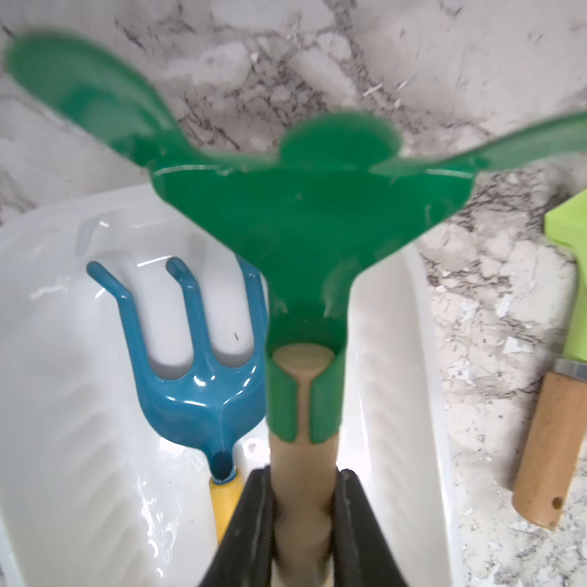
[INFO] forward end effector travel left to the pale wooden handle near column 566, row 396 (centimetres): 7.5
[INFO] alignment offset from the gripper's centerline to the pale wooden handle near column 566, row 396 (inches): 5.8 right, 1.5 down
